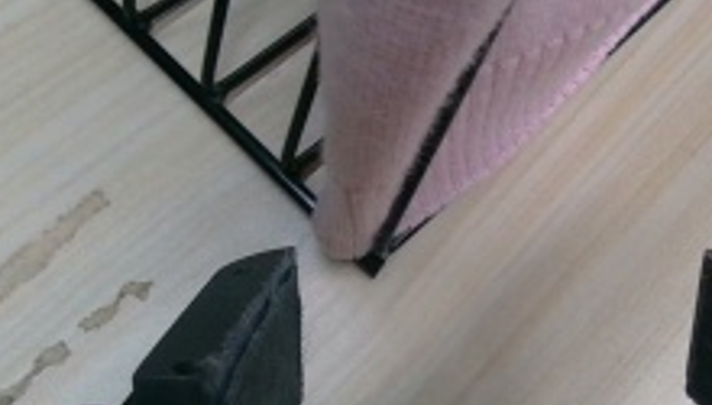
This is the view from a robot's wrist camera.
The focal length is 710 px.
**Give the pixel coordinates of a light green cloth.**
no light green cloth in this image

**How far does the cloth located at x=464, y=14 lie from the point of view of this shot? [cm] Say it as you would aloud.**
nine centimetres

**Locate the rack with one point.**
x=153, y=14

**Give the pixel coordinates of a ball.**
can't see any ball

